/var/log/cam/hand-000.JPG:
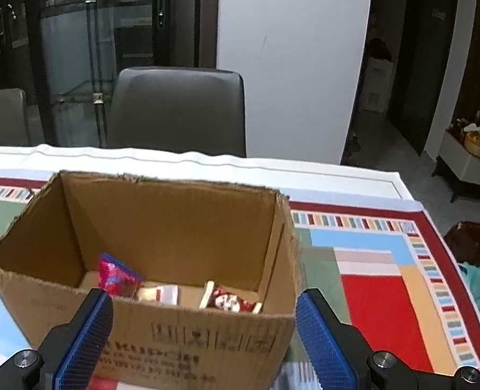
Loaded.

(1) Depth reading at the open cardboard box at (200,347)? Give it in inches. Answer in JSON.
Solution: {"estimate_in": 8.2}
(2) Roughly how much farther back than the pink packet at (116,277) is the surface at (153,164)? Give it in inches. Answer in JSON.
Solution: {"estimate_in": 11.7}
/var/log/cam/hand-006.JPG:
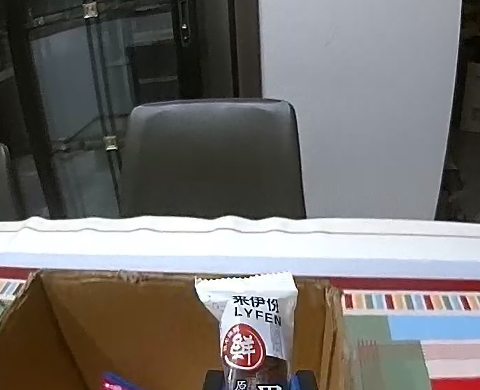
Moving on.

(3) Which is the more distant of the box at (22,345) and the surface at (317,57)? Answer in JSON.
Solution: {"estimate": "surface at (317,57)"}
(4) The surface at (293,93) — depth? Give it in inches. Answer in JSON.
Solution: {"estimate_in": 50.5}
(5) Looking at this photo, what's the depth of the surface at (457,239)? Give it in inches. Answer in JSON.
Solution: {"estimate_in": 22.7}
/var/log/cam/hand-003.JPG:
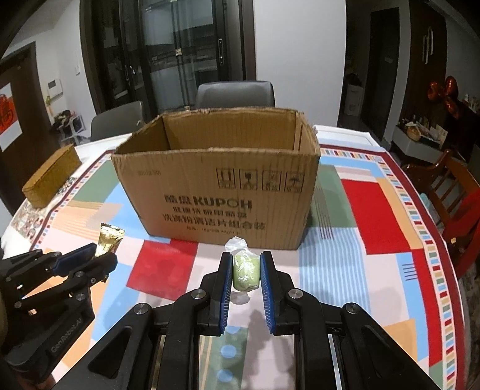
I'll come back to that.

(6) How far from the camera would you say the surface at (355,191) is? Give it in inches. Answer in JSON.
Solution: {"estimate_in": 13.2}
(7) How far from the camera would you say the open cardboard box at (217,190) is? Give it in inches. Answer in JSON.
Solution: {"estimate_in": 7.6}
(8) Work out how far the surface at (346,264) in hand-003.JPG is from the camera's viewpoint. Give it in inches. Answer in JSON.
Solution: {"estimate_in": 8.9}
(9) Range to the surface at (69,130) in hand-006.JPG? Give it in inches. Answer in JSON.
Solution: {"estimate_in": 62.7}
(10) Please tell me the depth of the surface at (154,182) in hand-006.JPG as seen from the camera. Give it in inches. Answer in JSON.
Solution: {"estimate_in": 35.8}
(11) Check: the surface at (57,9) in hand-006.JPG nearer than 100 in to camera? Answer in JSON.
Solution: {"estimate": true}
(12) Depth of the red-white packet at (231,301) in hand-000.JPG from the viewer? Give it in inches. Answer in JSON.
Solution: {"estimate_in": 13.3}
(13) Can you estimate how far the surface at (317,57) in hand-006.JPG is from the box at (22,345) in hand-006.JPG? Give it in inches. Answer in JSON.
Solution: {"estimate_in": 44.8}
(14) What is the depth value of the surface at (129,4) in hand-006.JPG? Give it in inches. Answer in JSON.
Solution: {"estimate_in": 52.3}
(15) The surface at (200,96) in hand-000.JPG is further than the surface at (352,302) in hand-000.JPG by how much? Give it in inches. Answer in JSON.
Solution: {"estimate_in": 18.5}
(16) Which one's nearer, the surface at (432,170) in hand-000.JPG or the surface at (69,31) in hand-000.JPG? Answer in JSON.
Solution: {"estimate": "surface at (69,31) in hand-000.JPG"}
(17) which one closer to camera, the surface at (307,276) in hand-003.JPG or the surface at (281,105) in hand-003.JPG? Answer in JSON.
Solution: {"estimate": "surface at (307,276) in hand-003.JPG"}
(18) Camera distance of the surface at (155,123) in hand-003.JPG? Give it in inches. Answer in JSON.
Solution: {"estimate_in": 11.0}
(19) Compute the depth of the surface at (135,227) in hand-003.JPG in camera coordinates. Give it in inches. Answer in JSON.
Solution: {"estimate_in": 12.0}
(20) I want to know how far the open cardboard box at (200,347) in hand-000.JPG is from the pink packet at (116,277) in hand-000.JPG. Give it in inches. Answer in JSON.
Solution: {"estimate_in": 6.1}
